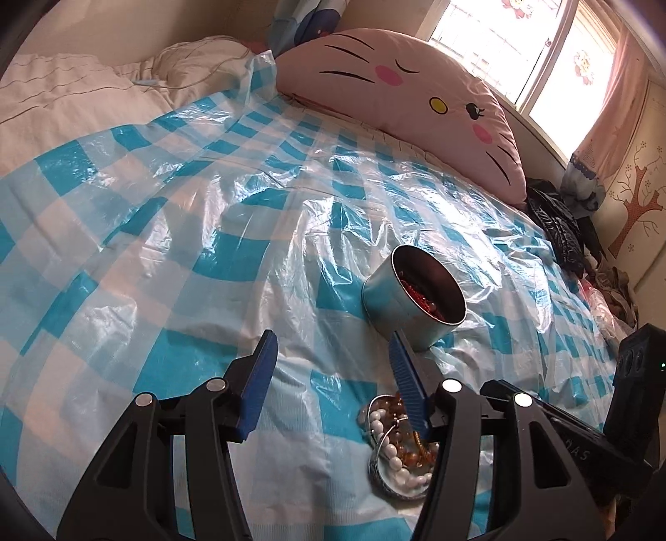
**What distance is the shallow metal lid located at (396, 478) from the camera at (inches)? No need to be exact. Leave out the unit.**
5

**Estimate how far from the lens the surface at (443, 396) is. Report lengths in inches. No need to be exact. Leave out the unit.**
3

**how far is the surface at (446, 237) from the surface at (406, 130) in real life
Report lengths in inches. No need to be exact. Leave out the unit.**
22

